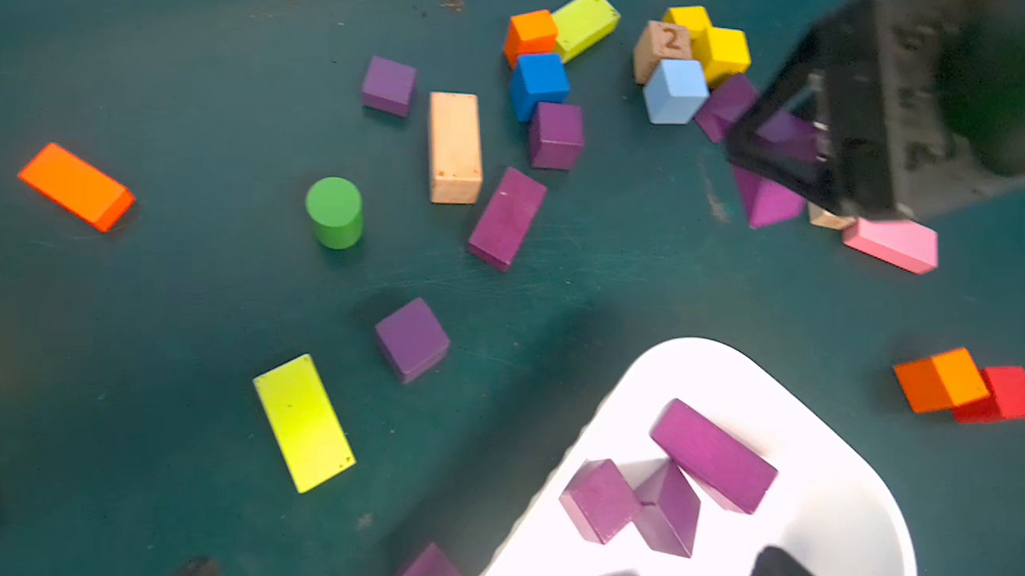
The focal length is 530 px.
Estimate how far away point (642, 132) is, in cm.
38.2
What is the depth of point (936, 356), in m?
0.364
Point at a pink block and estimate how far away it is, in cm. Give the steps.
Pixel: (903, 242)
Opposite edges: (855, 224), (937, 256)
Size in pixels = √((937 - 855)² + (256 - 224)²) = 88 px
Real size ≈ 6.3 cm
Depth = focal length · real size / size in pixels = 530 · 6.3 / 88 = 37.9 cm
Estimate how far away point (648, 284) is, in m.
0.343
